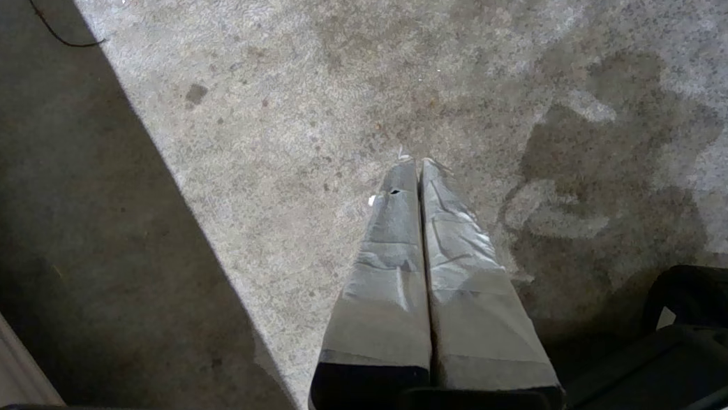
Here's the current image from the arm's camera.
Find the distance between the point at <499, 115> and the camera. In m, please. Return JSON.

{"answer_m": 0.470}

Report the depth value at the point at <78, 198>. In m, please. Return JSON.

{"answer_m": 0.521}

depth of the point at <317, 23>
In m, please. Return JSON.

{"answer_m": 0.458}

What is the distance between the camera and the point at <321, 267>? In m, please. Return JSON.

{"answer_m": 0.524}

